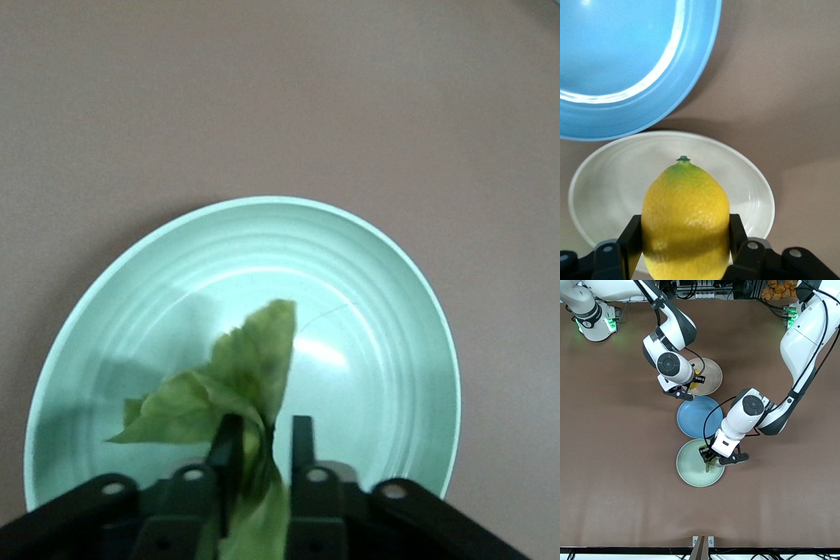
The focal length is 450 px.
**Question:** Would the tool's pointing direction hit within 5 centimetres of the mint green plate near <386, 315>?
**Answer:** no

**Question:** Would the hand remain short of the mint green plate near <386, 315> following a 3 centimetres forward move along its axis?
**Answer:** yes

